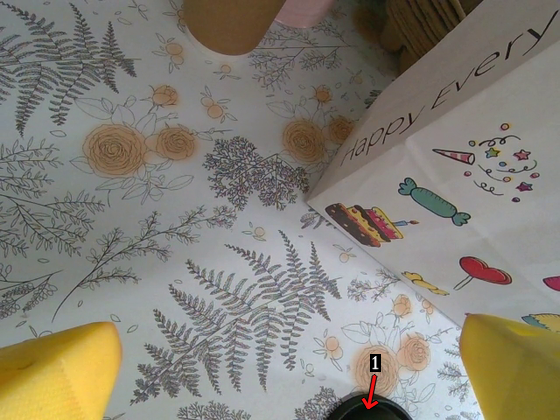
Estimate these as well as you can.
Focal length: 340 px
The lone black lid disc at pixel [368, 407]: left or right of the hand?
Right.
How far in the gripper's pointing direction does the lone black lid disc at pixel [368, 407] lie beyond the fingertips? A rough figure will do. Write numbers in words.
Nine centimetres.
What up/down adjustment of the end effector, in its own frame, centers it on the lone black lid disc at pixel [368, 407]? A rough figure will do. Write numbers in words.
Down by sixteen centimetres.
